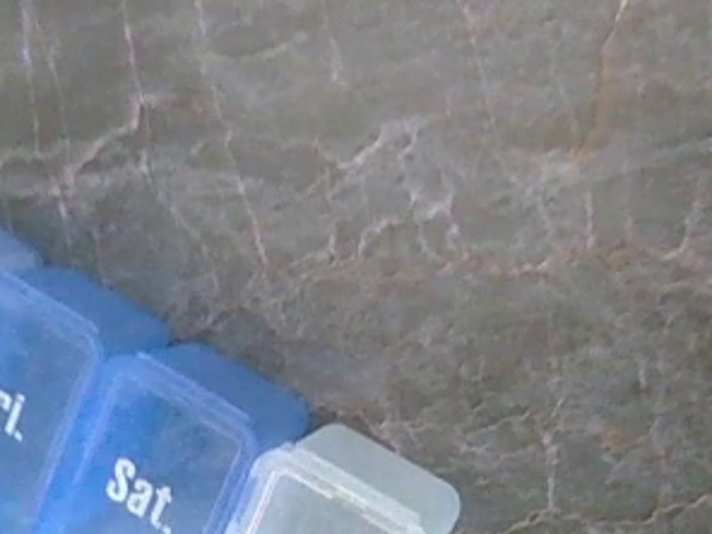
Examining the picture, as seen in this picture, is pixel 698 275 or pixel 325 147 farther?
pixel 325 147

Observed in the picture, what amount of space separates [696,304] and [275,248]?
0.07 meters

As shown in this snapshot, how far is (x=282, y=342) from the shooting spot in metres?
0.16

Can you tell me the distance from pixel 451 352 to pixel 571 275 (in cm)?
2.3

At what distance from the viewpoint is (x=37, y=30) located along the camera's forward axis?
0.17m

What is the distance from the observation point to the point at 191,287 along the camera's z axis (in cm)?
16.6

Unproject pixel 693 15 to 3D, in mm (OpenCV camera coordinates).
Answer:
(49, -36, 132)

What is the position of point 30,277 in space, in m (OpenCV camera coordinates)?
(-0.052, 0.002, 0.154)

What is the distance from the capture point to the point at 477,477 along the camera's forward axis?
0.15m

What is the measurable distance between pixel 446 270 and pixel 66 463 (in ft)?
0.22

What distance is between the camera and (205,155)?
0.535 feet

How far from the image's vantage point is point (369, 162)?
0.499 feet

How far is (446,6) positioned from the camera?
0.15 meters

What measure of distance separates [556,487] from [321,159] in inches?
2.54

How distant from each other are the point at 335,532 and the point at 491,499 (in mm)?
28

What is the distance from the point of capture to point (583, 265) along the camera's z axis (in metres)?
0.14

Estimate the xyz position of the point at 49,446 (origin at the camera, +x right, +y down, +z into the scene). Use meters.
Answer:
(-0.047, 0.028, 0.150)

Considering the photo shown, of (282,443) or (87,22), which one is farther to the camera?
(87,22)

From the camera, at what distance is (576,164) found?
0.460 feet

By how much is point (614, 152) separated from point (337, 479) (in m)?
0.06
